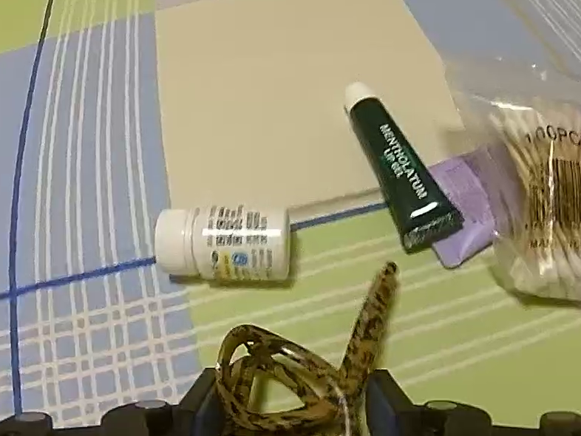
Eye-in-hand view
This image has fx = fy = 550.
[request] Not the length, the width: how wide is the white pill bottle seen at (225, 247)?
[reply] 2.7 cm
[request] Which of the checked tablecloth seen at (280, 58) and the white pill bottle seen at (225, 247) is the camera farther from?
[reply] The checked tablecloth
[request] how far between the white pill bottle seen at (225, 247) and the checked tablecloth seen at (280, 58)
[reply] 12.2 cm
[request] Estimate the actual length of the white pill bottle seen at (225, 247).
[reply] 4.8 cm
